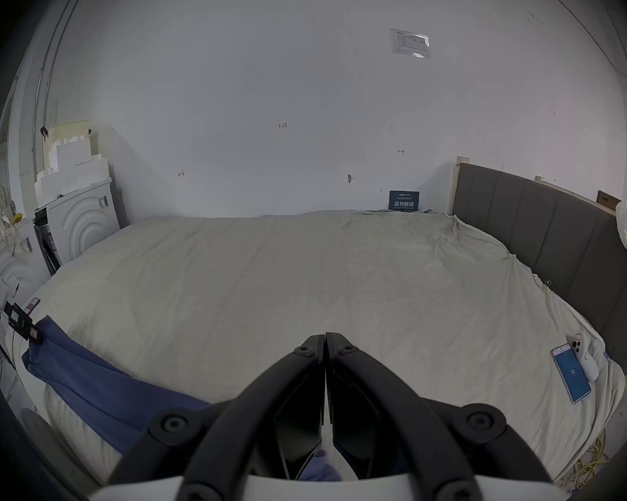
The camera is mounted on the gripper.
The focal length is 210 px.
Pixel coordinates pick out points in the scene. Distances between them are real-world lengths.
Operator: How distant is the spot at (313, 217) from the spot at (209, 187)?
Robot: roughly 64.5 cm
Operator: Which has more distance from the camera: the spot at (390, 357) or the spot at (279, 130)?
Robot: the spot at (279, 130)
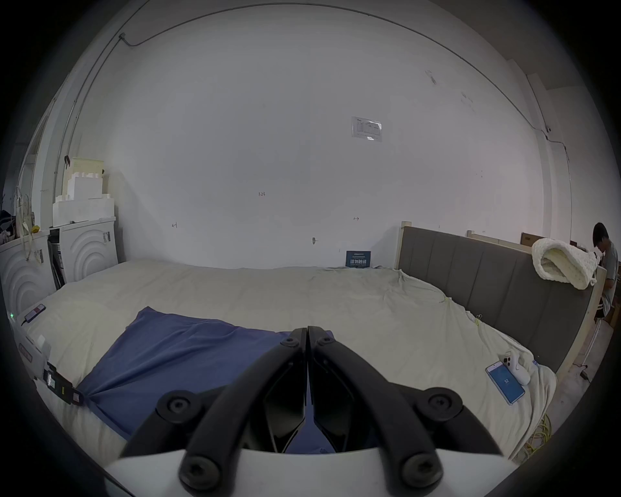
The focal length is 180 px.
Operator: How distant is the spot at (268, 111) from the spot at (430, 369)?
Robot: roughly 148.8 cm
Operator: Which has more distance from the camera: the spot at (413, 296) or the spot at (232, 109)?
Robot: the spot at (232, 109)
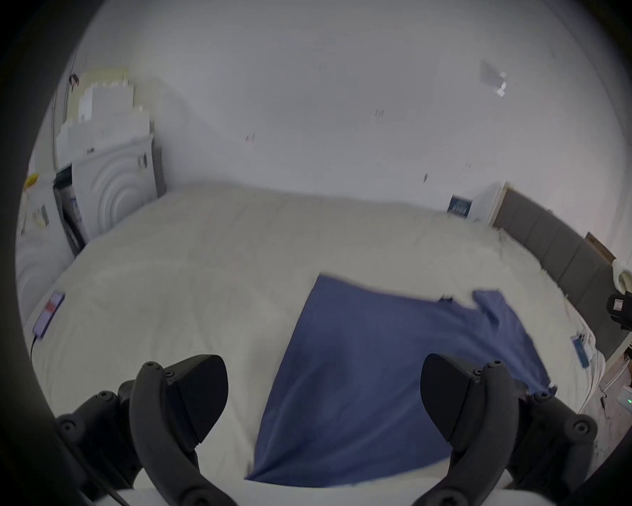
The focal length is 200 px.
Operator: How distant is the spot at (490, 302) from the spot at (361, 285)?
Robot: roughly 37.6 cm
Operator: Which has more distance from the camera: the spot at (248, 164) or the spot at (459, 233)?
Robot: the spot at (248, 164)
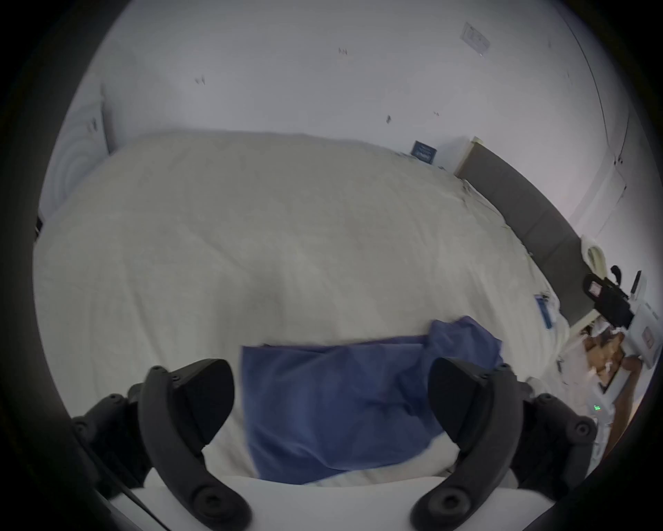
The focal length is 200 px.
Operator: How distant is the spot at (328, 102) from the spot at (172, 215)?
Robot: roughly 87.8 cm
Operator: Which has more distance from the camera: the spot at (394, 405) or the spot at (278, 187)?
Robot: the spot at (278, 187)
